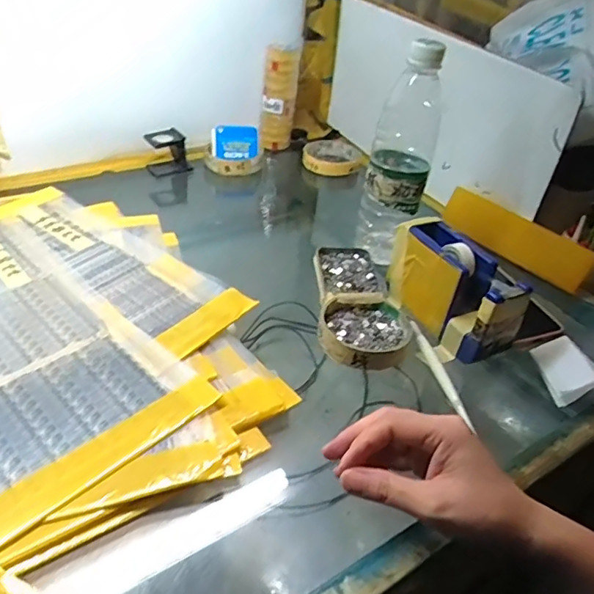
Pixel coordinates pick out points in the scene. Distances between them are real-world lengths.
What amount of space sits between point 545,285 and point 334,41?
0.510 meters

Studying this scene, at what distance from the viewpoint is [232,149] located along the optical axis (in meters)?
0.772

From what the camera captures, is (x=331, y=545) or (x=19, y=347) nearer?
(x=19, y=347)

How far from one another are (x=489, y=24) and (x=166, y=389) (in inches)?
27.81

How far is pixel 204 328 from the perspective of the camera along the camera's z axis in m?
0.477

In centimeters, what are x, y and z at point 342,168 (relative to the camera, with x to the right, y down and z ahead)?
(6.7, -18.9, 78.8)

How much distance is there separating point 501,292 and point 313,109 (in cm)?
59.6

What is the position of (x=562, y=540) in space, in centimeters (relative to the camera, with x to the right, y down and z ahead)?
(16.2, 14.9, 32.8)

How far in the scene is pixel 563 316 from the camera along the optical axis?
0.647 metres

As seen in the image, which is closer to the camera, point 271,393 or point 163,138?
point 271,393

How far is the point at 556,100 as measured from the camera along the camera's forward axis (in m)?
0.524

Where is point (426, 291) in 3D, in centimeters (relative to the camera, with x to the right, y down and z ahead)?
(12.3, -0.5, 50.8)

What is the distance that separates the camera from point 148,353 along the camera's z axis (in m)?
0.445

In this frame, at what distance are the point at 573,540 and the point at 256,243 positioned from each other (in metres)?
0.721

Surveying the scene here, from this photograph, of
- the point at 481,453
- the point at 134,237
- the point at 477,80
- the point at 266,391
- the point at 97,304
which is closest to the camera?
the point at 481,453

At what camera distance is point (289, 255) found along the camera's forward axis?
1.004 metres

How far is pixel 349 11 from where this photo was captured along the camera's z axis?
798mm

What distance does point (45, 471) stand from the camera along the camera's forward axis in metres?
0.348

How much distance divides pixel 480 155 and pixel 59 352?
0.582 meters

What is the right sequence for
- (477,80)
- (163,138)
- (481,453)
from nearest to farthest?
(481,453) → (477,80) → (163,138)

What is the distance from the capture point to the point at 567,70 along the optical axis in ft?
1.872

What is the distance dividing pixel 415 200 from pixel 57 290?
1.191 ft

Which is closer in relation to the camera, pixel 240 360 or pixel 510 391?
pixel 240 360
